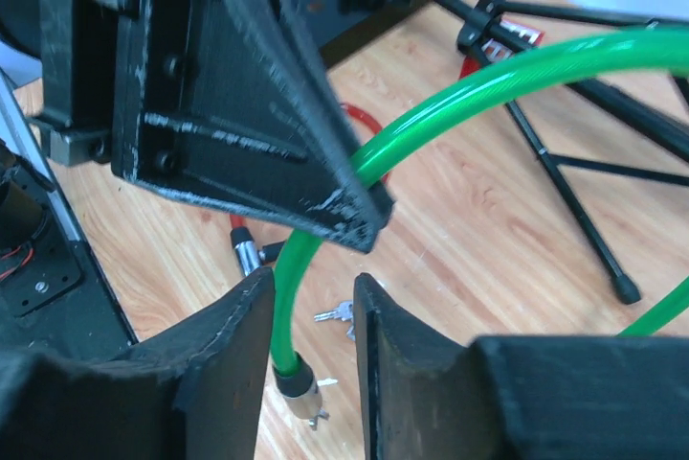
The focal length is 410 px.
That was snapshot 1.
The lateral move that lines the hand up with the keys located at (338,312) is 1.4 cm right.
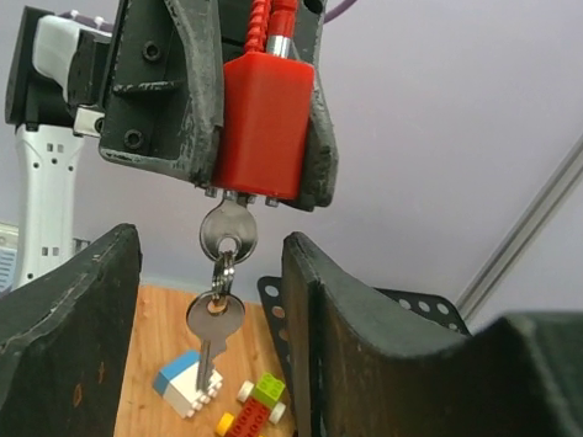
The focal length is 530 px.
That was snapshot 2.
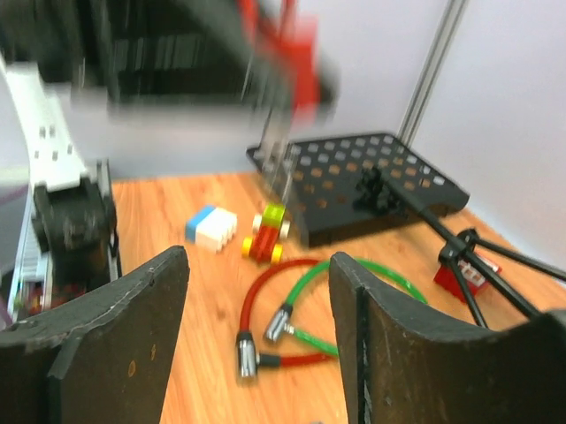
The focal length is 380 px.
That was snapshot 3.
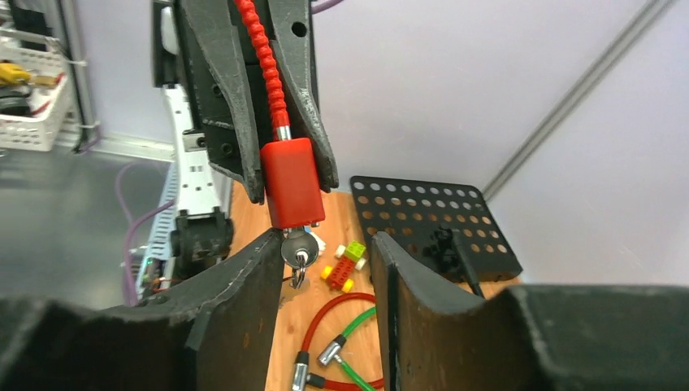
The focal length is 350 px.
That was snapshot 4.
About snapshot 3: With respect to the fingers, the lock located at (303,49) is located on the right.
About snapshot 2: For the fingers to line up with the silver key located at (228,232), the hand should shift 0.6 cm right.
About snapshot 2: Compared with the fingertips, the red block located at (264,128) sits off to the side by 1.3 cm right.
